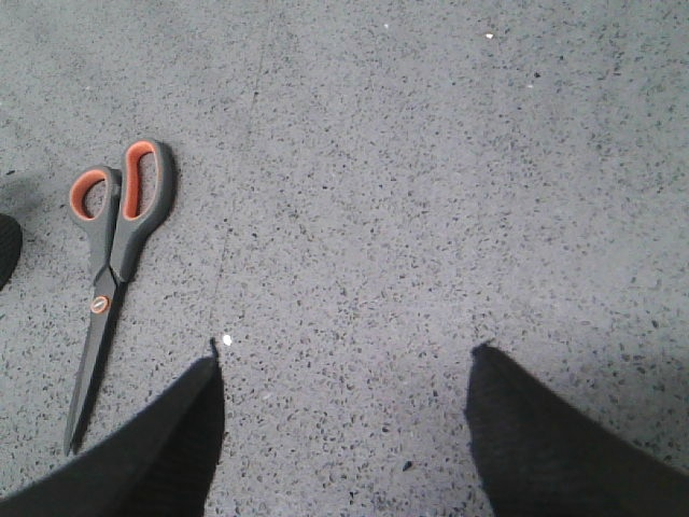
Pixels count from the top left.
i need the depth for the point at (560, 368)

Approximately 0.226 m

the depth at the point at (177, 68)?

Approximately 0.407 m

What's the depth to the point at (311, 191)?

Approximately 0.311 m

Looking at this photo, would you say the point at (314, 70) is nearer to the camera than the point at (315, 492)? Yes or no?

No

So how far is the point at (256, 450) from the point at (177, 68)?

Approximately 0.295 m

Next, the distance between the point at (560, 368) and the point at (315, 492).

Approximately 0.118 m

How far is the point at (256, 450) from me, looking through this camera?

Approximately 0.249 m

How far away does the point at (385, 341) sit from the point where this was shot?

Approximately 0.254 m

